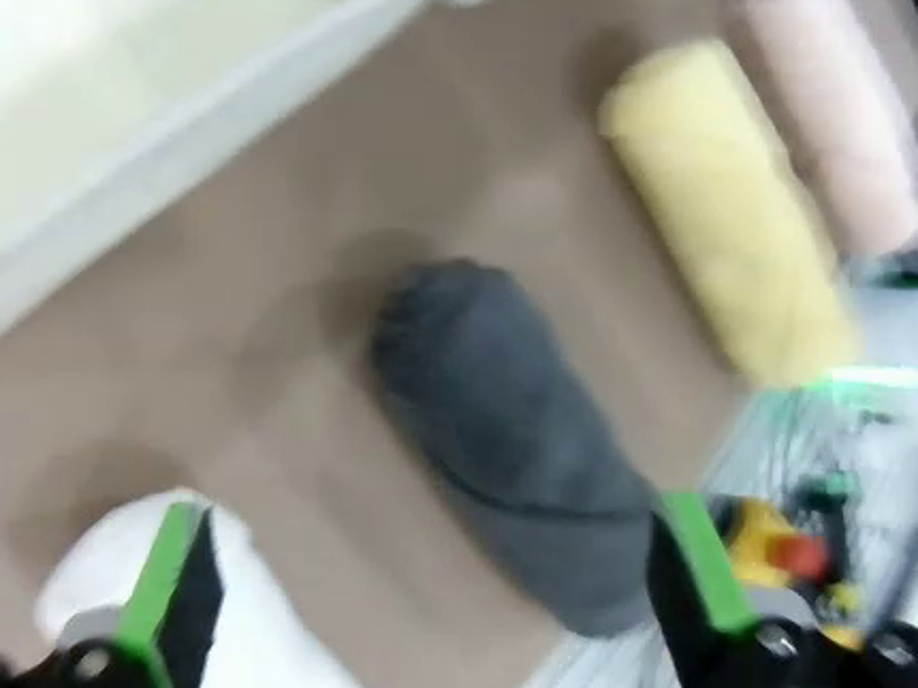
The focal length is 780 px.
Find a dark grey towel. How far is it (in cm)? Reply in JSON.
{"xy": [487, 396], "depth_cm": 30.1}
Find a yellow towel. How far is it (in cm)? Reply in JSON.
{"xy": [686, 122], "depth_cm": 39.0}
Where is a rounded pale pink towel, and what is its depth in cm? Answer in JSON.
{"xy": [814, 65], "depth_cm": 47.1}
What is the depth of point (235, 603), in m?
0.25
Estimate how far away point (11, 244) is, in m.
0.17
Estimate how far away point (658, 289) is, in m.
0.45
